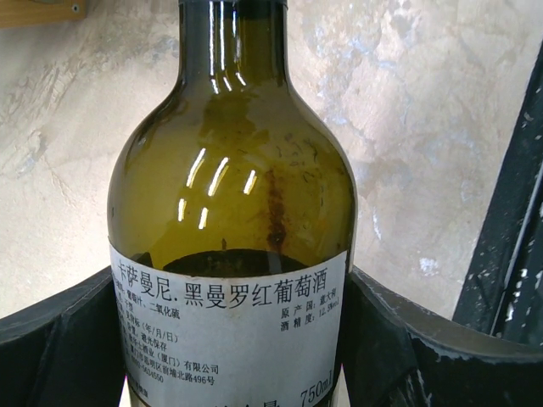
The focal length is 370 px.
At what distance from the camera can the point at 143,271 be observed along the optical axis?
85 mm

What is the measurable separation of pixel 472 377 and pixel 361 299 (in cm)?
5.3

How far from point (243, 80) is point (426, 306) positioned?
0.668ft

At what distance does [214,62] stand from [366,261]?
0.629 ft

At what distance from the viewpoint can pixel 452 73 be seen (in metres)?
0.270

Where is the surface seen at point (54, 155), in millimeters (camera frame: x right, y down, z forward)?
(-190, -42, 312)

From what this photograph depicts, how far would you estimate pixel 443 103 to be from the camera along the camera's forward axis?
0.266 m

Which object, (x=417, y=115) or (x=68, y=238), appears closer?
(x=417, y=115)

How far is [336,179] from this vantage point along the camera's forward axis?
0.094 m

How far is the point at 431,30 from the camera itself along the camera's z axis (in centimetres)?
28.1

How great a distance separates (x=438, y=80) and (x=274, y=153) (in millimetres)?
235

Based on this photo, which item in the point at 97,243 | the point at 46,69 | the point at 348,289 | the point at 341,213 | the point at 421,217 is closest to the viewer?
the point at 341,213

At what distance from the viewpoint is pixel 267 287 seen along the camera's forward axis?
0.270 ft

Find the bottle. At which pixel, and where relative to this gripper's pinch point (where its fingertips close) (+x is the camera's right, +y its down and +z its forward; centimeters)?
[232, 195], offset (0.5, -2.7, -6.6)

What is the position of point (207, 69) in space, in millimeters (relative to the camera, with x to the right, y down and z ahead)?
(-16, -33, 90)

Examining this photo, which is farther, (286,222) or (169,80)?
(169,80)

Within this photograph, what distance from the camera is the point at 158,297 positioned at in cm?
8.5

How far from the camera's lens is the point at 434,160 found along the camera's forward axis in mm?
257
